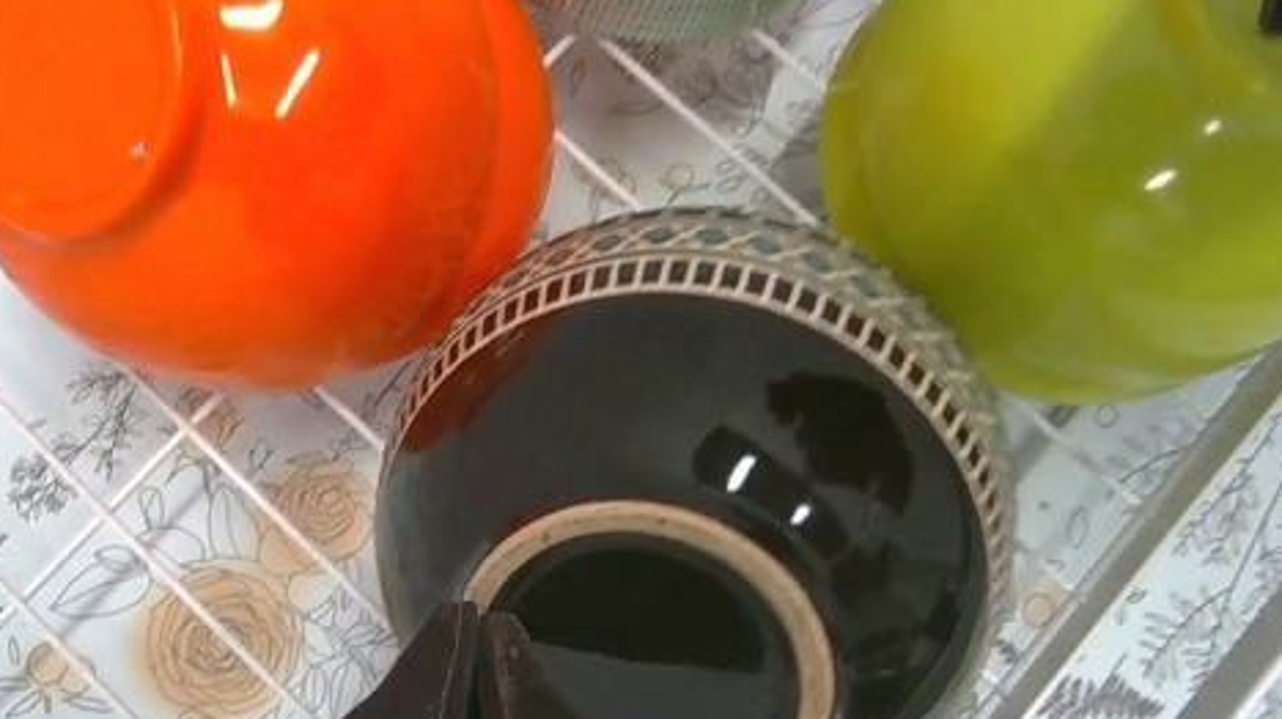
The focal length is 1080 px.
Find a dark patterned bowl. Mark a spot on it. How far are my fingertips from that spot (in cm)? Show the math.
Where the fingertips would meet: at (476, 634), depth ≈ 14.9 cm
Dark patterned bowl: at (701, 451), depth ≈ 14.3 cm
Forward = object depth − fingertip depth = 14.3 − 14.9 = -0.6 cm
Right of the fingertips ≈ 3.0 cm
Down from the fingertips ≈ -2.5 cm
Straight-line distance = √(forward² + right² + down²) = √((-0.6)² + 3.0² + (-2.5)²) = 4.0 cm
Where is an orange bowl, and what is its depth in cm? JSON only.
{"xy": [242, 94], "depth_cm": 17.2}
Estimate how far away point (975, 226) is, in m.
0.204
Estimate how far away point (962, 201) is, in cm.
20.3
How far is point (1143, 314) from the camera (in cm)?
19.8
